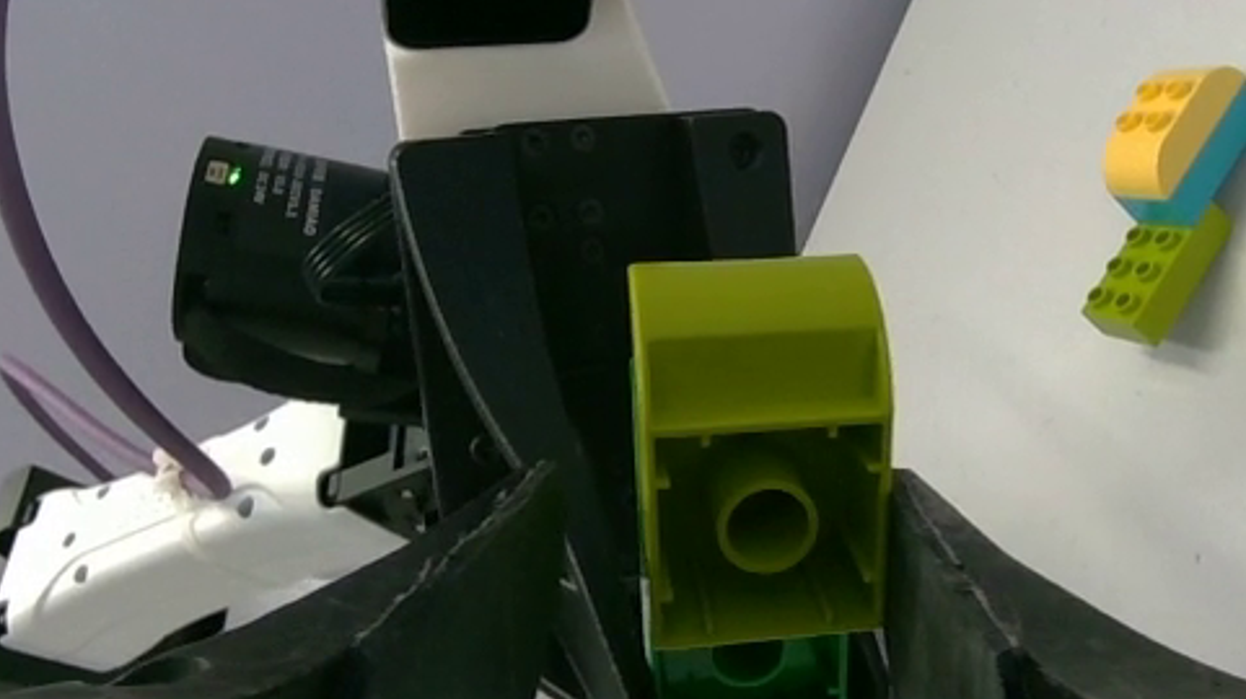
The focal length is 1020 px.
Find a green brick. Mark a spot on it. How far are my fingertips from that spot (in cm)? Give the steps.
Where the fingertips would meet: pixel (717, 486), depth ≈ 14.9 cm
Green brick: pixel (1161, 262), depth ≈ 42.6 cm
Ahead = object depth - fingertip depth = 42.6 - 14.9 = 27.7 cm
Right of the fingertips ≈ 17.7 cm
Down from the fingertips ≈ -5.9 cm
Total distance = sqrt(ahead^2 + right^2 + down^2) = sqrt(27.7^2 + 17.7^2 + (-5.9)^2) = 33.4 cm
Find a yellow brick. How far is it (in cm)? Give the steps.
Location: (1179, 107)
Edge pixels: (1119, 195), (1200, 71)
Size in pixels = sqrt((1200 - 1119)^2 + (195 - 71)^2) = 148 px
True size ≈ 5.8 cm
Depth = focal length * true size / size in pixels = 1020 * 5.8 / 148 = 40.0 cm
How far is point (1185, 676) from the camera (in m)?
0.073
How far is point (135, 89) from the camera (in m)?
0.618
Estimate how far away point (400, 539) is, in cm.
35.0
